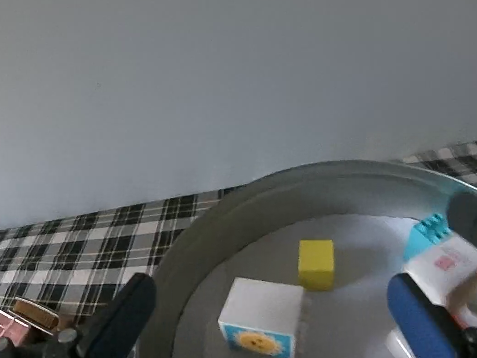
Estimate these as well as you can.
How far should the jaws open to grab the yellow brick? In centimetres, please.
2.5

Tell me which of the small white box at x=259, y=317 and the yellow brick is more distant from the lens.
yellow brick

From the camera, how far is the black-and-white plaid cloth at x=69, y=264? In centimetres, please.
25.3

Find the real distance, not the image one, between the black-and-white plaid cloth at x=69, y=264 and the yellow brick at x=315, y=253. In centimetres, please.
26.9

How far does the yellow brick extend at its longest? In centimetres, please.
3.7

